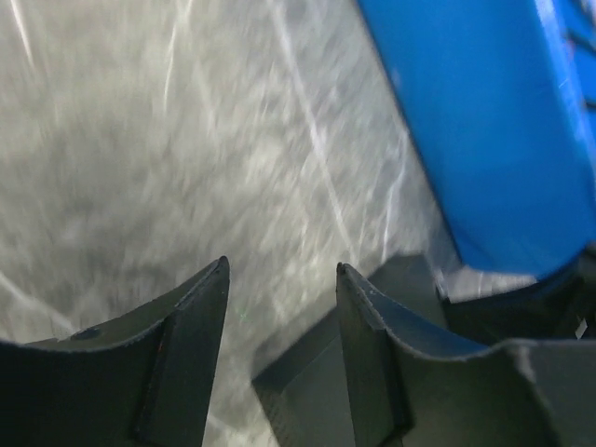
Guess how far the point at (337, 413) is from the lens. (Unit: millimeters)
190 mm
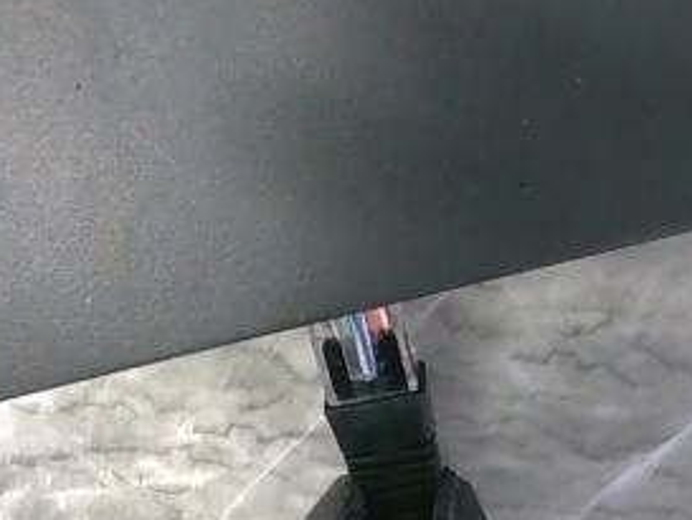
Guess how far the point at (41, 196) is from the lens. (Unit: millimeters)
113 mm
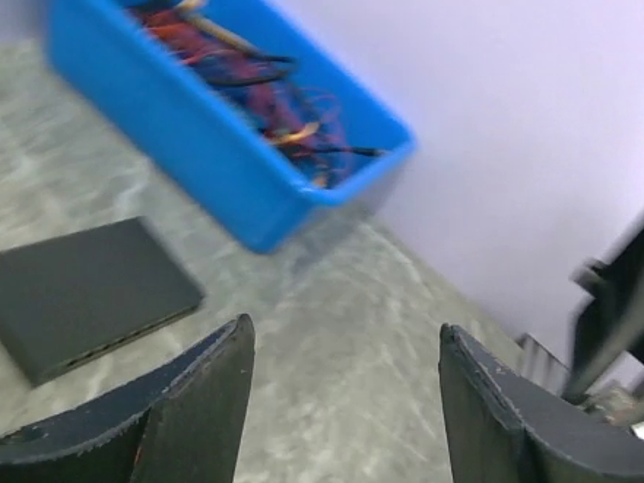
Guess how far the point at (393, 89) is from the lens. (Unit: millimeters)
784 mm
